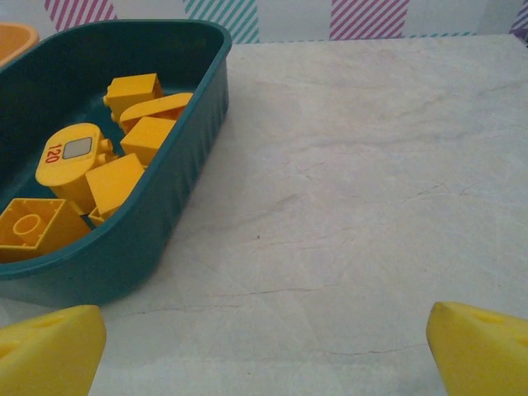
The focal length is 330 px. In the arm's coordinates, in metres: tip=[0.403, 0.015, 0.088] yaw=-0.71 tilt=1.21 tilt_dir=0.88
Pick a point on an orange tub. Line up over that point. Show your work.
Orange tub: at (19, 37)
Going straight down, the gripper lands at: (274, 387)
Gap right in the picture ≈ -0.225 m
Gap up in the picture ≈ 0.274 m
Picture right, in the arm's axes = (cos(yaw), sin(yaw)) = (cos(-0.71), sin(-0.71)) = (0.758, -0.652)
Picture up, in the arm's axes = (-sin(yaw), cos(yaw)) = (0.652, 0.758)
Move = gap right × picture right + gap up × picture up = -0.225 × (0.758, -0.652) + 0.274 × (0.652, 0.758) = (0.008, 0.354) m
New position = tip + move = (0.403, 0.015) + (0.008, 0.354) = (0.411, 0.369) m
Distance to move = √(0.008² + 0.354²) = 0.354 m
Lined up already (within 0.02 m)? 0.354 ≥ 0.02, so no
